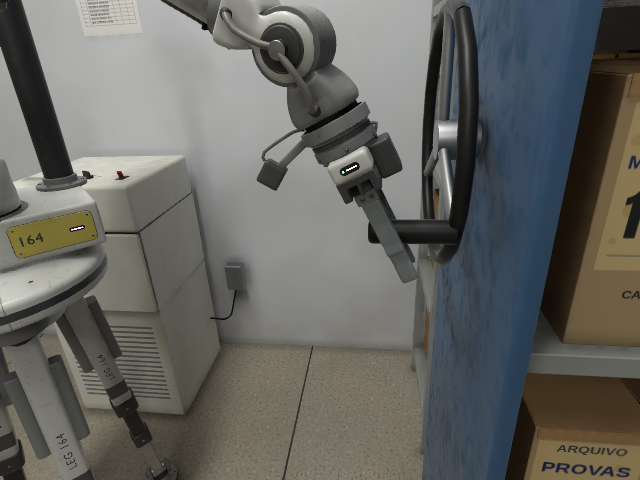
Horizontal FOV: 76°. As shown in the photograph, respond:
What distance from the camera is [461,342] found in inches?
23.62

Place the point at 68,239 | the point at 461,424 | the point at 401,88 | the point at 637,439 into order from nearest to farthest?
the point at 637,439 → the point at 461,424 → the point at 68,239 → the point at 401,88

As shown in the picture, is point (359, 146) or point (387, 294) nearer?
point (359, 146)

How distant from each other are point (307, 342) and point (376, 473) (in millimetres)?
650

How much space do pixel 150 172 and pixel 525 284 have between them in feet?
3.74

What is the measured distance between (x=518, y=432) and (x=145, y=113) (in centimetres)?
145.3

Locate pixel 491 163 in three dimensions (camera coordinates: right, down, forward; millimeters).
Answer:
(191, -85, 453)

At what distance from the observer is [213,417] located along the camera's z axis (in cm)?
145.0

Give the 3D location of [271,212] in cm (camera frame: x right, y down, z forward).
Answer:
(-18.4, -10.4, 154.6)

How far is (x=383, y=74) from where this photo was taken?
51.07 inches

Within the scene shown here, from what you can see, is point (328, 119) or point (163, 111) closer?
point (328, 119)

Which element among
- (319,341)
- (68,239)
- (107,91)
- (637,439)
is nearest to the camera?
(637,439)

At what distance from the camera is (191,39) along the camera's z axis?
132.7 cm

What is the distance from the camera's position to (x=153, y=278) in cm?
123.8

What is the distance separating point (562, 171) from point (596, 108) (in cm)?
8.6

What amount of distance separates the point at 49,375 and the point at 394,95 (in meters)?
1.17

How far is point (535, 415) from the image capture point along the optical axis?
48.6 cm

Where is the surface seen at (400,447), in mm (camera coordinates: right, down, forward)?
(258, 665, 1304)

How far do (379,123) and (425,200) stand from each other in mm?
793

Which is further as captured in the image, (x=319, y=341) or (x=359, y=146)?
(x=319, y=341)

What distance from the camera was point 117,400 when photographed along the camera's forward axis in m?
1.01

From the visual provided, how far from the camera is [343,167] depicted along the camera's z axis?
368 mm

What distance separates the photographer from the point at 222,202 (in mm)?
1554
